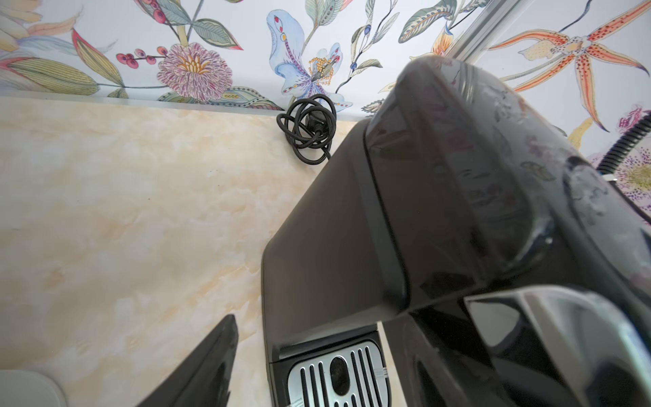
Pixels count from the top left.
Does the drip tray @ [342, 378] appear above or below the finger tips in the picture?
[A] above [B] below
[B] below
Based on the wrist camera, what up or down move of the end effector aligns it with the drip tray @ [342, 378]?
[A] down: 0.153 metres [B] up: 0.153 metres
[A] down: 0.153 metres
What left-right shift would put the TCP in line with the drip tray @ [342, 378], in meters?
Right: 0.019 metres
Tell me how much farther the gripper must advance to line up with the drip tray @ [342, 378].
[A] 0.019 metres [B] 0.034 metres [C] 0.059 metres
[C] 0.059 metres
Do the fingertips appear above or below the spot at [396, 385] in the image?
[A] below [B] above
[B] above
